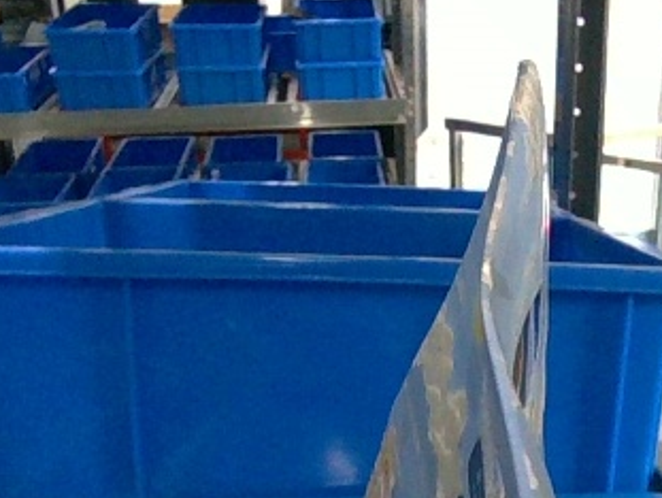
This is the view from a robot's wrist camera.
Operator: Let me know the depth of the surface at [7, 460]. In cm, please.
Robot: It's roughly 50.0 cm from the lens.
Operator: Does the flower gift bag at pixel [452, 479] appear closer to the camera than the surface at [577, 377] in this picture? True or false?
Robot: True
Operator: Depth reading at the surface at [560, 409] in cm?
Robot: I'd say 47.0 cm.
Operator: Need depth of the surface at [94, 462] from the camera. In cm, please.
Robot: 49.5 cm or so.
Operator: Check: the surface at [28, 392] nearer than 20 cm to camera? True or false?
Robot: False
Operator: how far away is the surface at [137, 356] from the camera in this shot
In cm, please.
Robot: Estimated at 48.2 cm.
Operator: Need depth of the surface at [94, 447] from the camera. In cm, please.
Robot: I'd say 49.3 cm.
